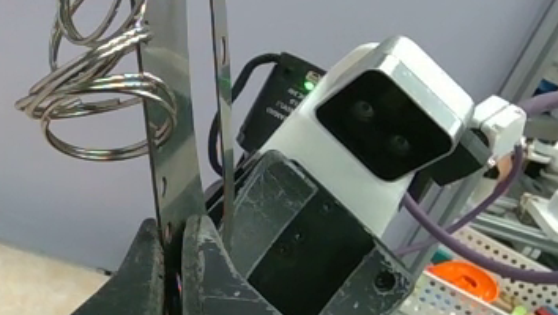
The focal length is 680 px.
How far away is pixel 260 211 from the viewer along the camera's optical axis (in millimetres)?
241

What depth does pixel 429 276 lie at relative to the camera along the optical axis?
0.999 m

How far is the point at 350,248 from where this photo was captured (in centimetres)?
24.9

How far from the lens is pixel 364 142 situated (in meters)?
0.263

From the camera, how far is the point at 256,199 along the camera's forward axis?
0.241 m

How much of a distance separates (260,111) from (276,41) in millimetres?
456

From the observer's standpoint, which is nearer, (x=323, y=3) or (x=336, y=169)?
(x=336, y=169)

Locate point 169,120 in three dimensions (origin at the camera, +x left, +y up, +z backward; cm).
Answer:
(2.1, 0.7, -12.7)

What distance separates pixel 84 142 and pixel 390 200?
24.10 inches

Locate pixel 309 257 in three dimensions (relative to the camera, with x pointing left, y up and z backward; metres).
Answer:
(-0.010, -0.035, -0.245)

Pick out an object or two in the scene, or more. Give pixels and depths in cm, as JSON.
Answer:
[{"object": "plate", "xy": [171, 82], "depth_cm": 12.6}]

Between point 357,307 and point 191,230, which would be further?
point 357,307

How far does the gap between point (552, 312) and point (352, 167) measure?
98.5 centimetres

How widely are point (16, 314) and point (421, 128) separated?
60.9cm

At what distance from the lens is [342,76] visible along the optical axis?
0.263 meters

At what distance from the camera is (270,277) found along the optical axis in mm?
241

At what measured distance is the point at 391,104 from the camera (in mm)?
248

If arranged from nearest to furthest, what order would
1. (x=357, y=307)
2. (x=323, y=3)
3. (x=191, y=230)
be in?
(x=191, y=230)
(x=357, y=307)
(x=323, y=3)
